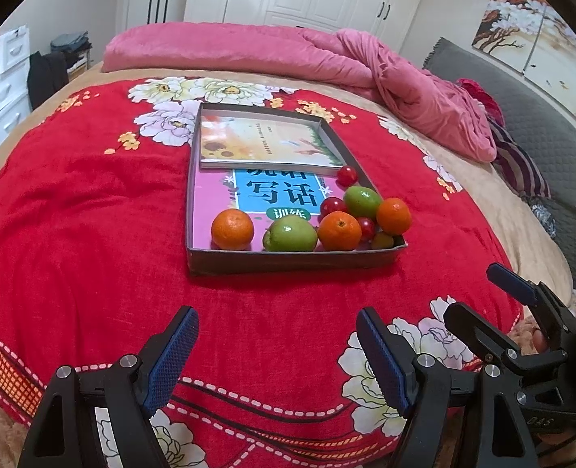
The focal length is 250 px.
<question>Under 100 mm from the camera, the spot at pixel (388, 375)?
Options: Yes | No</question>
<answer>Yes</answer>
<question>Would you say the spot at pixel (89, 321) or the spot at pixel (144, 75) is farther from the camera?
Options: the spot at pixel (89, 321) | the spot at pixel (144, 75)</question>
<answer>the spot at pixel (144, 75)</answer>
<question>the spot at pixel (287, 108) further from lens than the spot at pixel (87, 369)
Options: No | Yes</question>
<answer>Yes</answer>
<question>Give me the depth of the spot at pixel (321, 369).
Options: 181 mm | 98 mm | 335 mm</question>
<answer>181 mm</answer>
<question>Checking: how far is the spot at pixel (286, 248) from my camera right now?
Options: 594 mm | 125 mm | 210 mm | 353 mm</question>
<answer>210 mm</answer>
